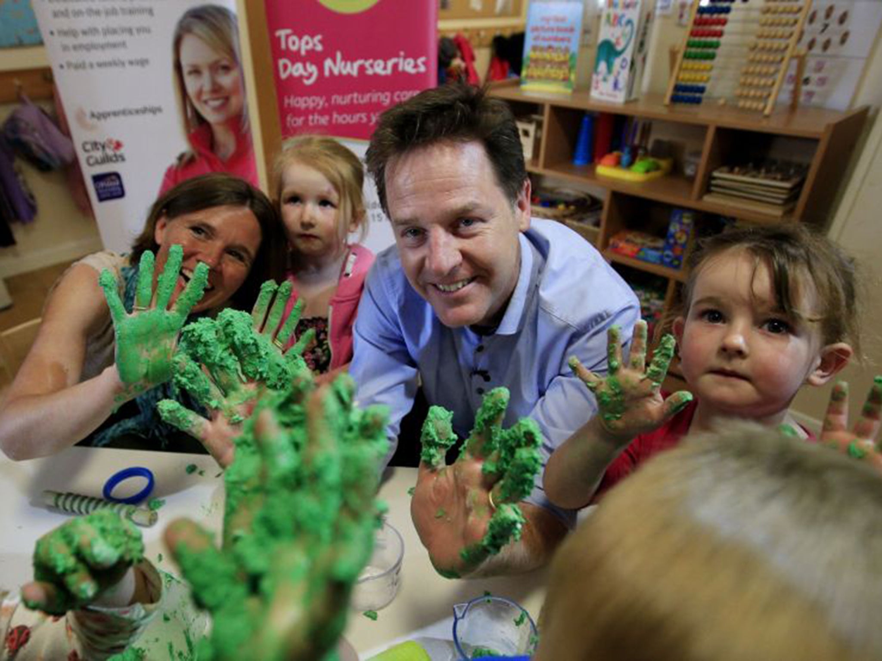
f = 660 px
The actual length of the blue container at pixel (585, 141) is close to 0.15m.
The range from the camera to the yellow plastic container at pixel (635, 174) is 1.78m.
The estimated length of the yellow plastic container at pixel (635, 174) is 0.20m.
